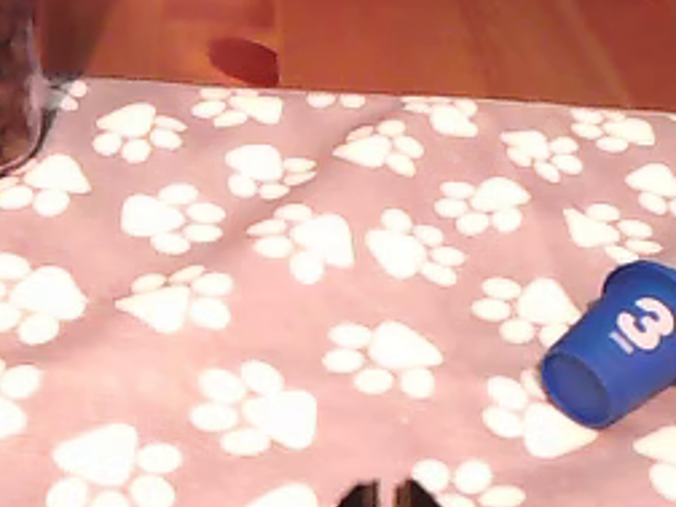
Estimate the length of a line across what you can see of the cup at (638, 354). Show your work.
Real size ≈ 2.6 cm
Edges: (586, 313), (674, 383)
Size in pixels = √((674 − 586)² + (383 − 313)²) = 112 px
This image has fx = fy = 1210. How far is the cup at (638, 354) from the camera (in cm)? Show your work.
Depth = focal length × real size / size in pixels = 1210 × 2.6 / 112 = 28.1 cm
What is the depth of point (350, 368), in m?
0.298
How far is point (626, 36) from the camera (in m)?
0.454
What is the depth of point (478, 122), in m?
0.390
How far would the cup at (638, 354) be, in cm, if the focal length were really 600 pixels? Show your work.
Depth = focal length × real size / size in pixels = 600 × 2.6 / 112 = 13.9 cm
